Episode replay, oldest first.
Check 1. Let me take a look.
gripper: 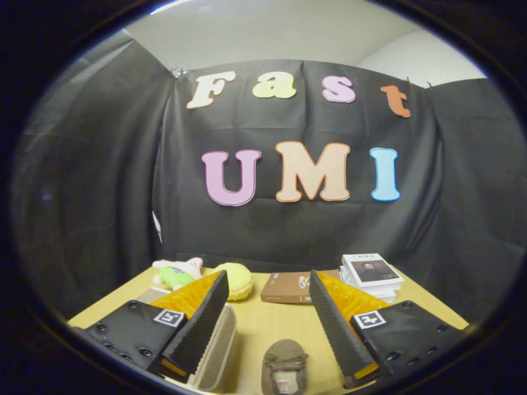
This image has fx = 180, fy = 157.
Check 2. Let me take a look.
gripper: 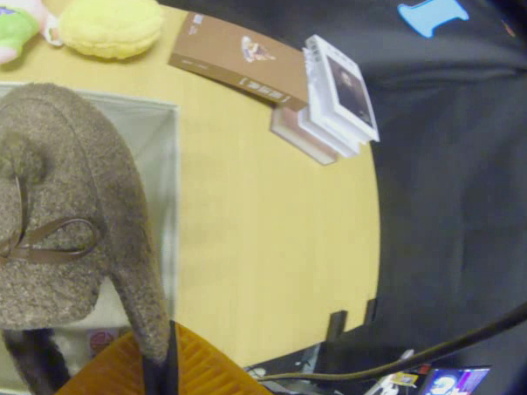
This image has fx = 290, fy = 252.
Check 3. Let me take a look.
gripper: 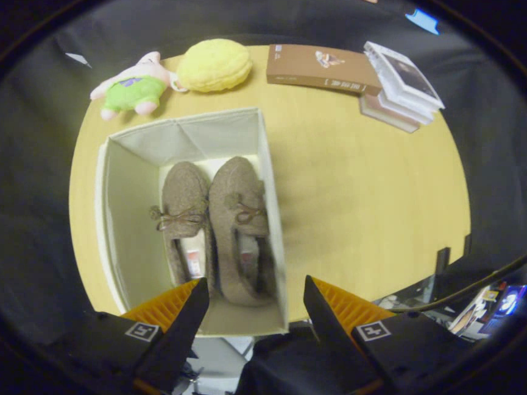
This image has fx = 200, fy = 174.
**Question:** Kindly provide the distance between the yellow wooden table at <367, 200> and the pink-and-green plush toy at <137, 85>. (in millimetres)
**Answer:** Straight-line distance, the yellow wooden table at <367, 200> to the pink-and-green plush toy at <137, 85>: 538 millimetres.

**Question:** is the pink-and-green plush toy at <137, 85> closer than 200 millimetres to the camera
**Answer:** no

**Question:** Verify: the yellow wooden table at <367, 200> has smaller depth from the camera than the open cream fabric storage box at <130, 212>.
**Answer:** no

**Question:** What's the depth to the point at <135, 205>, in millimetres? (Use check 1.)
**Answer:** The estimated depth of the point at <135, 205> from the camera is 825 millimetres.

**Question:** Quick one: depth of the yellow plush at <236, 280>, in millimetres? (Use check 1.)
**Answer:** The distance from the camera to the yellow plush at <236, 280> comes out to 499 millimetres.

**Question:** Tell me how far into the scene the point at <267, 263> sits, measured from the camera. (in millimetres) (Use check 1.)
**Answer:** The camera is separated from the point at <267, 263> by 885 millimetres.

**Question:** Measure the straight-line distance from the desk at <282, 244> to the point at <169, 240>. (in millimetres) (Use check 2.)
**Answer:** Straight-line distance, the desk at <282, 244> to the point at <169, 240>: 316 millimetres.

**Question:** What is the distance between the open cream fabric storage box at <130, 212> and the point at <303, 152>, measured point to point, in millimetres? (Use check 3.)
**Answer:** The point at <303, 152> lies at a distance from the open cream fabric storage box at <130, 212> of about 316 millimetres.

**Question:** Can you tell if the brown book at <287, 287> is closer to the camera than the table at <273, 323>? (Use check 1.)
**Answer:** no

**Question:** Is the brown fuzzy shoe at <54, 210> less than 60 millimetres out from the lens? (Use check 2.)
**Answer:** no

